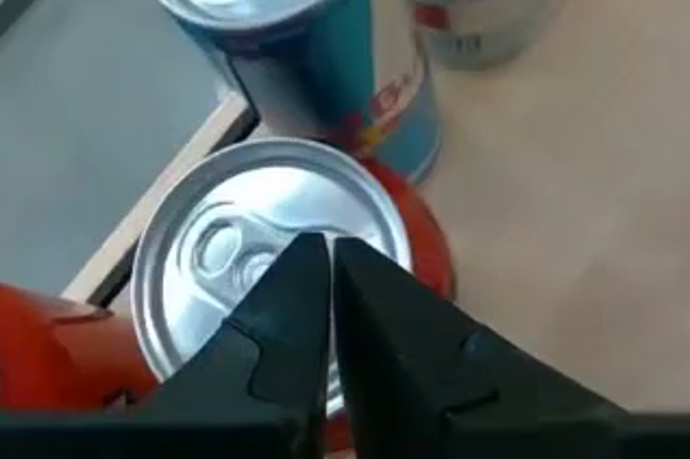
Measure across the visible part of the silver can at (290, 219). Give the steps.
True size ≈ 5.1 cm
Edge pixels: (130, 293), (378, 180)
Apparent size = √((378 − 130)² + (293 − 180)²) = 273 px
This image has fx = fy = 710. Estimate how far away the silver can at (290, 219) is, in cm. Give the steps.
Distance = focal length × true size / apparent size = 710 × 5.1 / 273 = 13.3 cm
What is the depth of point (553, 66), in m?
0.248
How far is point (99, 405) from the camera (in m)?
0.160
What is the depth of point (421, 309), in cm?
7.8
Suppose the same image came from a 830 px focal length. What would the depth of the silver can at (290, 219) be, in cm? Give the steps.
Distance = focal length × true size / apparent size = 830 × 5.1 / 273 = 15.5 cm
